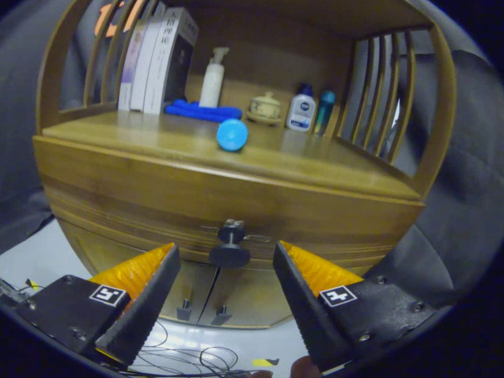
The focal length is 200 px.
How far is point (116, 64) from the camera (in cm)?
28.7
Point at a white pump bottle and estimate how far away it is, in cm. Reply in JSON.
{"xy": [213, 78], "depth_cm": 42.6}
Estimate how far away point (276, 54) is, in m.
0.434
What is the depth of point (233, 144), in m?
0.194
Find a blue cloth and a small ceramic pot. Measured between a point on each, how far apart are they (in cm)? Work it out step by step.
Blue cloth: at (200, 111), depth ~ 38.1 cm
Small ceramic pot: at (265, 108), depth ~ 43.4 cm
Offset across the image ~ 14.5 cm
Depth offset = 43.4 - 38.1 = 5.3 cm
Total distance = sqrt(offset across the image**2 + depth offset**2) = sqrt(14.5**2 + 5.3**2) = 15.4 cm
